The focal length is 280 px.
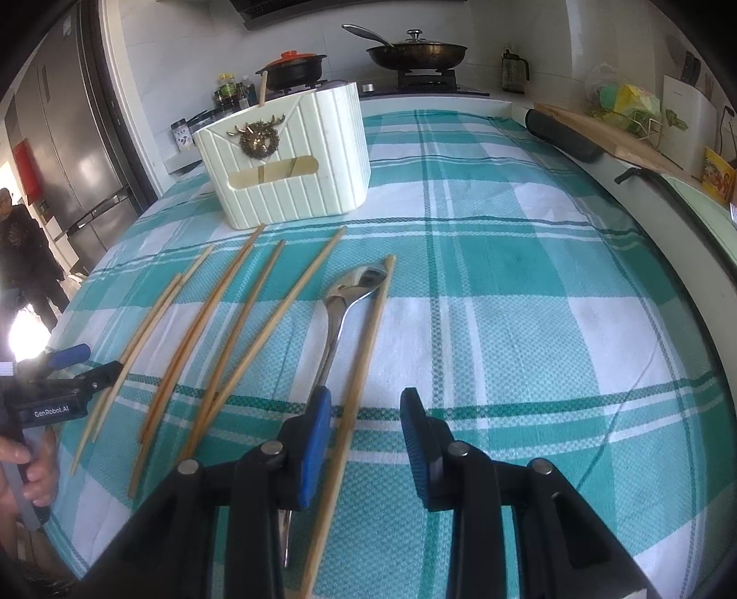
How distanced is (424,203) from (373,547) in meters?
0.271

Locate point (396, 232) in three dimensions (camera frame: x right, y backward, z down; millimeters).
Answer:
(27, -230, -73)

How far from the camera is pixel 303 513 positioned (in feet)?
0.347

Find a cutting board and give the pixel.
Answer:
(599, 134)

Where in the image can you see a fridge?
[69, 138]

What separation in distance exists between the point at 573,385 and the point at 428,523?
0.104 meters

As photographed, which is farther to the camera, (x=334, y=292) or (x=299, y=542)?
(x=334, y=292)

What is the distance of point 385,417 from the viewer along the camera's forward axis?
13.3cm

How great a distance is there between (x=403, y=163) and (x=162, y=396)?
36.7cm

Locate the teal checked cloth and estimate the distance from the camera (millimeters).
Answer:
(506, 276), 180 millimeters

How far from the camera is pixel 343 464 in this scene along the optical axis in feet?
0.394

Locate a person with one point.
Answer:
[18, 249]

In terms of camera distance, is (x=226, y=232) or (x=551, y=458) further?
(x=226, y=232)

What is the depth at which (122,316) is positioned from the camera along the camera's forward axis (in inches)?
8.97

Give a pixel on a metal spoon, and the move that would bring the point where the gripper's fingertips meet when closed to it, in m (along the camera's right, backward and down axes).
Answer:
(343,303), offset (-0.014, -0.053, -0.046)

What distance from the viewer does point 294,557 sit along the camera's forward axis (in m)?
0.091

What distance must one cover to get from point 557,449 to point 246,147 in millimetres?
314

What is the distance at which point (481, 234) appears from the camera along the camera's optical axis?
0.214 metres

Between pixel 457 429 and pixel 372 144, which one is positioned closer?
pixel 457 429

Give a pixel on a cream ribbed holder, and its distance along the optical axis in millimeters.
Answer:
[286, 161], 221 millimeters

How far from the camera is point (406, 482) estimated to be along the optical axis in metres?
0.111

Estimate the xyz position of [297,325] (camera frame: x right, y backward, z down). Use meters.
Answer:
(-0.043, -0.180, 0.004)

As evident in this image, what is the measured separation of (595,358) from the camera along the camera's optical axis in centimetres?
12.7
